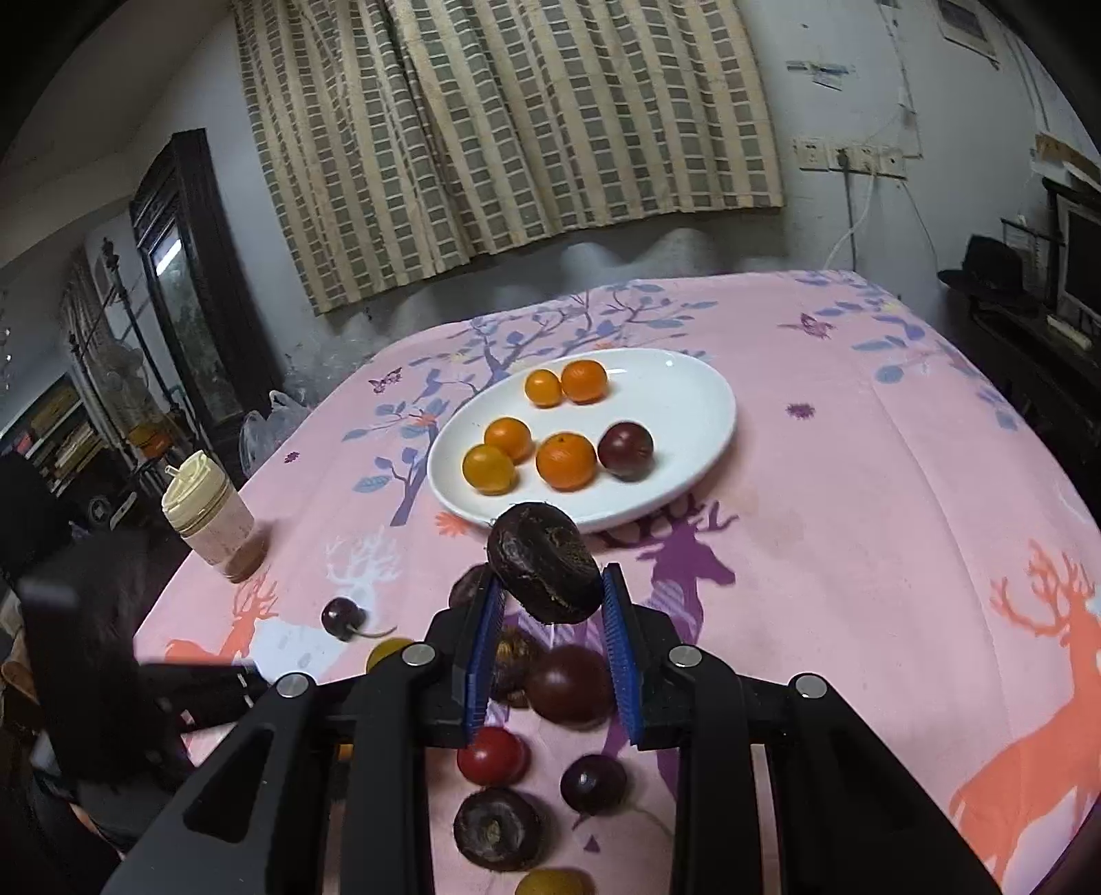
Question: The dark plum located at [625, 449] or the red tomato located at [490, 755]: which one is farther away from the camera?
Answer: dark plum

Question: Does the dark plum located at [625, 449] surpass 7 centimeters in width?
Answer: no

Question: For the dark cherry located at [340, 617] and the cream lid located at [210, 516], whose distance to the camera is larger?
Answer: cream lid

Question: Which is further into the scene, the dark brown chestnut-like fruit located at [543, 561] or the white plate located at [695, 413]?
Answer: white plate

